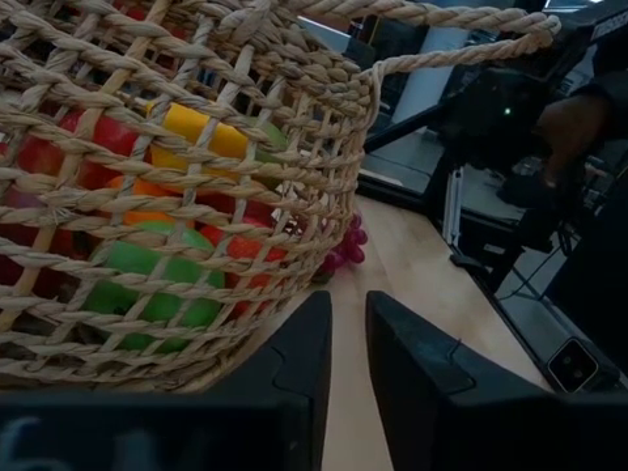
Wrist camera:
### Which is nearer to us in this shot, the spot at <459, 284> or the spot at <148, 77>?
spot at <148, 77>

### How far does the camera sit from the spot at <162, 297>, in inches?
9

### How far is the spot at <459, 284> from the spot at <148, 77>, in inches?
19

